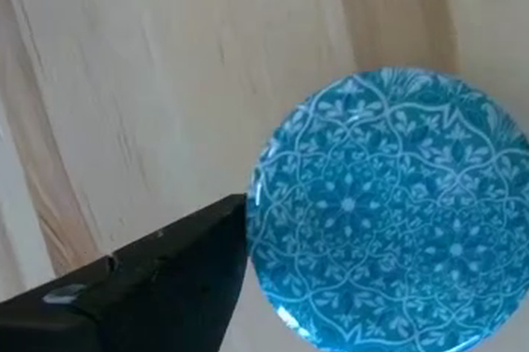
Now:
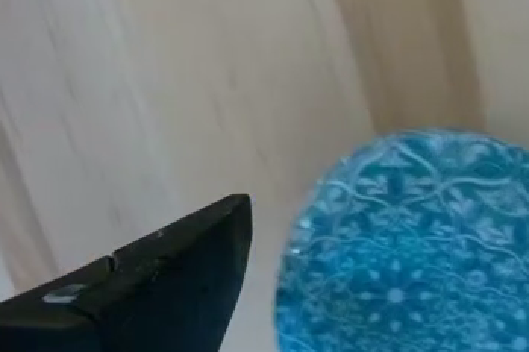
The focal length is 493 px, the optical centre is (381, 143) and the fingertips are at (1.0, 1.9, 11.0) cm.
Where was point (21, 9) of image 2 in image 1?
out of view
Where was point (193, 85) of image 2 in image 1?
[197, 26]
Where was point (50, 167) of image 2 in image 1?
[68, 92]
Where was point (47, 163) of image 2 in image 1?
[66, 88]
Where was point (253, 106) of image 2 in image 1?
[249, 47]
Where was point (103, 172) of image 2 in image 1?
[115, 98]
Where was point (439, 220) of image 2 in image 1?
[386, 139]
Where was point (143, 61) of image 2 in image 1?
[155, 3]
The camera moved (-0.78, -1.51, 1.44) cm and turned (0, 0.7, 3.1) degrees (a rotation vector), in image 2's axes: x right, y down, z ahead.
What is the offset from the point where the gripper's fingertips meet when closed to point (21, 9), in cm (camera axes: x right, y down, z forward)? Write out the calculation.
Match in image 1: out of view, so can't triangulate
Depth ≈ 11.6 cm
Right of the camera = (x − centre x) × depth ÷ focal length = (21 − 381) × 11.6 ÷ 493 = -8.5 cm
Down from the camera = (y − centre y) × depth ÷ focal length = (9 − 143) × 11.6 ÷ 493 = -3.2 cm
Offset = (right, down, depth) − fingertips = (-8.5, -3.2, 11.6) − (1.0, 1.9, 11.0) = (-9.5, -5.1, 0.6) cm
Is that point where the fingertips would close? no
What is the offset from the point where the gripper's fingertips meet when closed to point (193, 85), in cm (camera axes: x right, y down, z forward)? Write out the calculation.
Match in image 1: (197, 26)
Lens distortion: small
Without the rotation = (197, 26) rotated by (0, -0.7, -3.1) degrees = (184, 36)
Parallax in y = 36 − 85 = -49 px
Pixels from centre = 36 − 143 = -107 px
Depth = (focal length × move down − pixels from centre × move ahead) ÷ parallax = (493 × (-1.51) − (-107) × 1.44) ÷ (-49) = (-744.43 − (-154.08)) ÷ (-49) = -590.35 ÷ (-49) = 12.0 cm
Right of the camera = (x − centre x) × depth ÷ focal length = (193 − 381) × 12.0 ÷ 493 = -4.6 cm
Down from the camera = (y − centre y) × depth ÷ focal length = (85 − 143) × 12.0 ÷ 493 = -1.4 cm
Offset = (right, down, depth) − fingertips = (-4.6, -1.4, 12.0) − (1.0, 1.9, 11.0) = (-5.6, -3.3, 1.0) cm
Is that point where the fingertips would close? no
